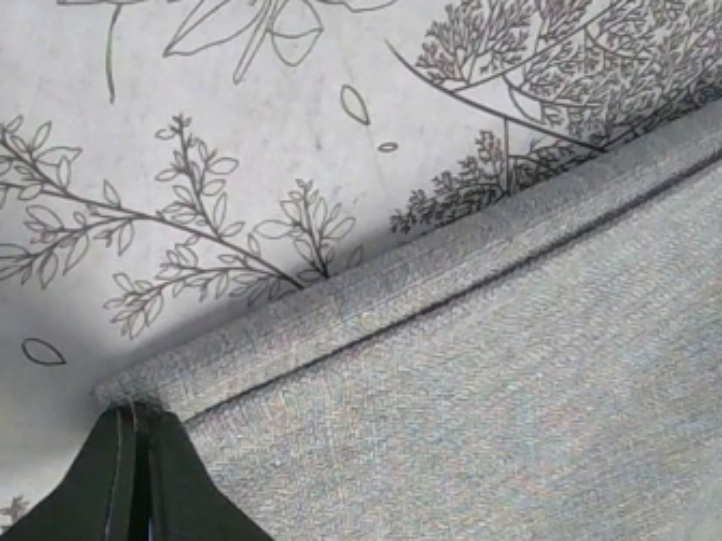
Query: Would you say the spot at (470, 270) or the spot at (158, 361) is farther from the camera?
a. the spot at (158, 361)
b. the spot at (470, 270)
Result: b
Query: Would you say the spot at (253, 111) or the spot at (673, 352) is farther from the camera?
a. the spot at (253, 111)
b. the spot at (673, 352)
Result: b
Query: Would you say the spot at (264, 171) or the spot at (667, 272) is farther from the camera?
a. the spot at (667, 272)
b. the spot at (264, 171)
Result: a
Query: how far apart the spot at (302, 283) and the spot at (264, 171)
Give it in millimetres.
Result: 24mm
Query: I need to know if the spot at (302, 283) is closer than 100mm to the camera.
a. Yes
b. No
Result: b
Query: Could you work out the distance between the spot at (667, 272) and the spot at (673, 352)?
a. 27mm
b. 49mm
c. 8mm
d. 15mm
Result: a
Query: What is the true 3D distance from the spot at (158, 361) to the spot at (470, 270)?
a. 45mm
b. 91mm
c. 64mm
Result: c
